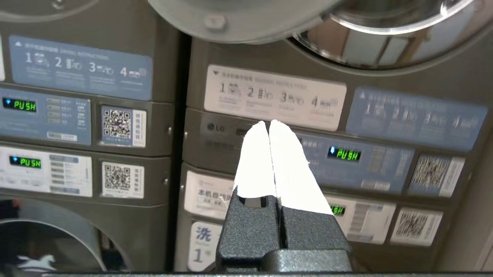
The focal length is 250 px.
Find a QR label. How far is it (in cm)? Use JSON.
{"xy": [122, 175], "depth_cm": 60.0}
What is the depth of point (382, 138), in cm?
52.4
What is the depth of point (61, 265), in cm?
67.0
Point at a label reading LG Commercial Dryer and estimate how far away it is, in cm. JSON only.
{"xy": [266, 96], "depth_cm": 51.6}
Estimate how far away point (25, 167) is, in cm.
58.0
